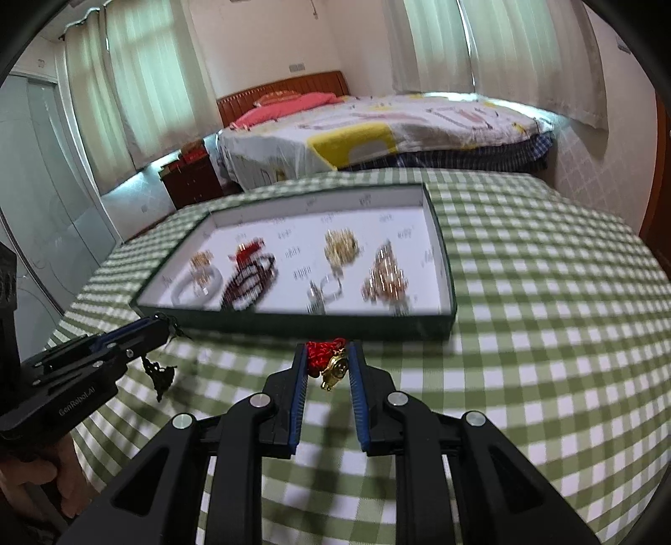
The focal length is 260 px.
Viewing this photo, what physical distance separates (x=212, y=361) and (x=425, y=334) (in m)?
0.171

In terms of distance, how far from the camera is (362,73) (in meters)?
1.885

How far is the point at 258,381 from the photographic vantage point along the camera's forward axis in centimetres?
17.8

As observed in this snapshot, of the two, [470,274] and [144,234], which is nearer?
[470,274]

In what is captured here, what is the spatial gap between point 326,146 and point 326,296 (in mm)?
416

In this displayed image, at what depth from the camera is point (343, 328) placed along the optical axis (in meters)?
0.175

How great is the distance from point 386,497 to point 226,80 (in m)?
2.833

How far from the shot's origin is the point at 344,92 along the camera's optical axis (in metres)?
2.229

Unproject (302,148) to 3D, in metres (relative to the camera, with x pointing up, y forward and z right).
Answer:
(0.307, 0.502, -0.052)

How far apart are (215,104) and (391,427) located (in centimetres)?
260.0

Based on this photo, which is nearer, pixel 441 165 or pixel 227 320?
pixel 227 320

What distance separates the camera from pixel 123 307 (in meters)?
0.300

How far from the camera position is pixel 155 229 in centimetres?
52.3

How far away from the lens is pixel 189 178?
5.884 ft

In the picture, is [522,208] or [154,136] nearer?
[522,208]

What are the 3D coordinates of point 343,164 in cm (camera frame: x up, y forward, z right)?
(27.7, 53.0, 3.7)

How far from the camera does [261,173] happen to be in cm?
89.0

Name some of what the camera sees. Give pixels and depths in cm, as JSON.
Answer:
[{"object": "red knotted charm", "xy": [320, 357], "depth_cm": 11.7}]
